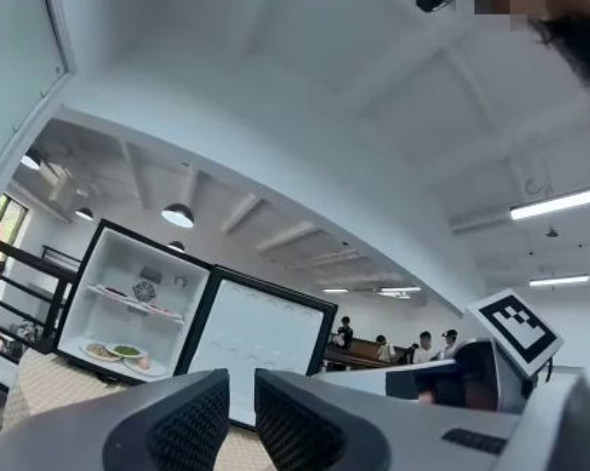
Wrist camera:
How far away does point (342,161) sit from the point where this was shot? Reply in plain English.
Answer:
Close to 2.46 m.
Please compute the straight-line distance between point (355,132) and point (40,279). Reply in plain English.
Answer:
Roughly 5.68 m in a straight line.
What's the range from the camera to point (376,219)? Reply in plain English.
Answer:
It's roughly 2.52 m from the lens.
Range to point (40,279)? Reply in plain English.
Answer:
Its depth is about 2.14 m.
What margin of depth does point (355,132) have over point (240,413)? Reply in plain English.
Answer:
Depth difference is 2.23 m.
